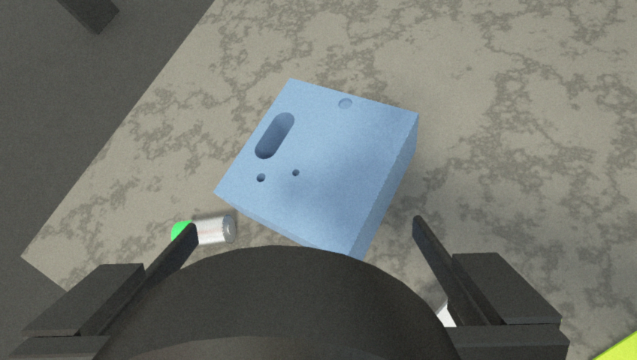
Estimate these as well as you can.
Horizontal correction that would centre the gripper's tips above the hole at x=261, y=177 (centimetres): 12.0
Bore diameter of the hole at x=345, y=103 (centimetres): 1.4
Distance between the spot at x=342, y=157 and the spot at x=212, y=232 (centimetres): 16.0
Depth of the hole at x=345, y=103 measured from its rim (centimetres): 0.4
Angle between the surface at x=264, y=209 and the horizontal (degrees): 0
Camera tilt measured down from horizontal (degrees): 61
